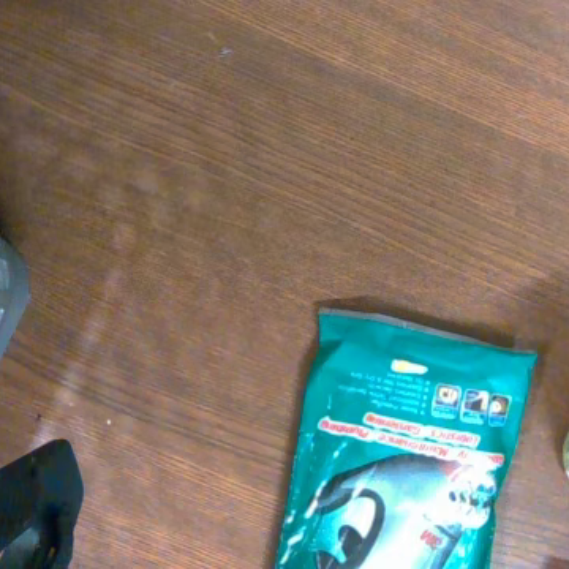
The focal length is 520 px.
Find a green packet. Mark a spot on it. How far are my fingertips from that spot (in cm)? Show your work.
Where the fingertips would meet: at (331, 466), depth ~ 9.5 cm
Green packet: at (418, 389), depth ~ 31.2 cm
Forward = object depth - fingertip depth = 31.2 - 9.5 = 21.7 cm
Right of the fingertips ~ 5.0 cm
Down from the fingertips ~ 3.0 cm
Straight-line distance = sqrt(forward**2 + right**2 + down**2) = sqrt(21.7**2 + 5.0**2 + 3.0**2) = 22.5 cm
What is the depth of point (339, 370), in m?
0.318
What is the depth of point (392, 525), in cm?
31.0
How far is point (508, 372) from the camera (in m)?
0.318
